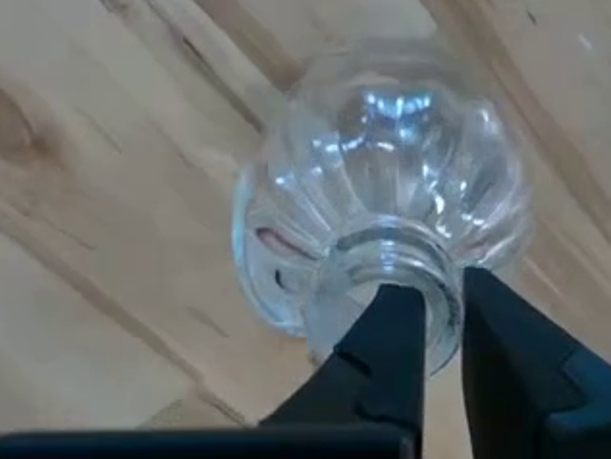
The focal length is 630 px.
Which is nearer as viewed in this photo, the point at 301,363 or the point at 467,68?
the point at 467,68

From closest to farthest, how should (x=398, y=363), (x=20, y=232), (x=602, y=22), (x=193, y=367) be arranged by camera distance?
1. (x=398, y=363)
2. (x=602, y=22)
3. (x=20, y=232)
4. (x=193, y=367)

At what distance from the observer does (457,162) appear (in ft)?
0.407

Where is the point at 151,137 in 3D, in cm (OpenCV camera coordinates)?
(-4.3, -2.6, 18.2)

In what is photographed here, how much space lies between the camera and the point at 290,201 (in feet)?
0.477

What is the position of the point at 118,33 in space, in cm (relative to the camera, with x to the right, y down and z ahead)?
(-4.9, -5.2, 16.9)

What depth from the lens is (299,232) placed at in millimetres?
144

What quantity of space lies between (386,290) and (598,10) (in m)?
0.108

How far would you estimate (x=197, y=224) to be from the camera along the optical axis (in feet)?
0.638

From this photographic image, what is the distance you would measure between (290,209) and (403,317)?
2.55 inches

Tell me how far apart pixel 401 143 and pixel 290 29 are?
5.1cm

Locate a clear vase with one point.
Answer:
(382, 189)

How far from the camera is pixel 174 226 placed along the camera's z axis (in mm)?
195

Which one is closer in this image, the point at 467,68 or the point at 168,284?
the point at 467,68

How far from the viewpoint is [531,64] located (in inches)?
6.34

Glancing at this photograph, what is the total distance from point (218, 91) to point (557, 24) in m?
0.093

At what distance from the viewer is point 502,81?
164mm

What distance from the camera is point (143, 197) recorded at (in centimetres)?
19.2
